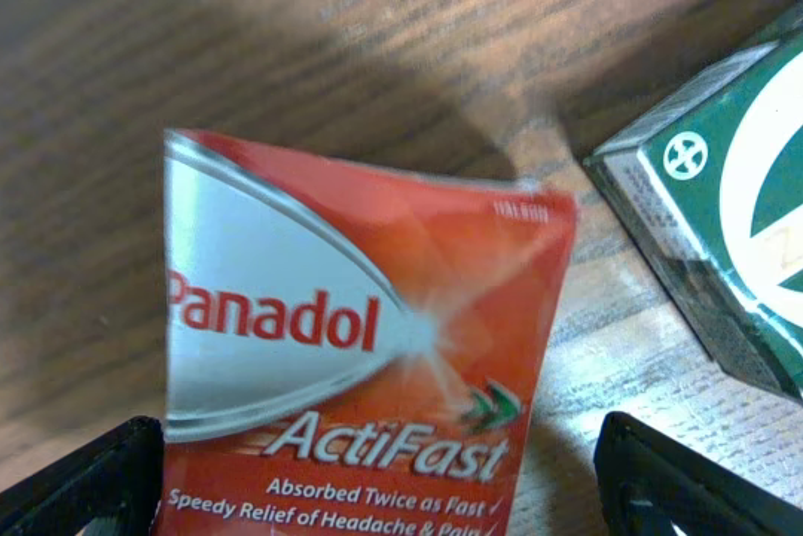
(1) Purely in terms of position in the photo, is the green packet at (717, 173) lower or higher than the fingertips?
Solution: higher
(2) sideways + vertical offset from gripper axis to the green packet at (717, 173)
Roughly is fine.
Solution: right 6 centimeters and up 5 centimeters
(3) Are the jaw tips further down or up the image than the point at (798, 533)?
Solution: up
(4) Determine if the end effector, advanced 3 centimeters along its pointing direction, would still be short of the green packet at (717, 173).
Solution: no
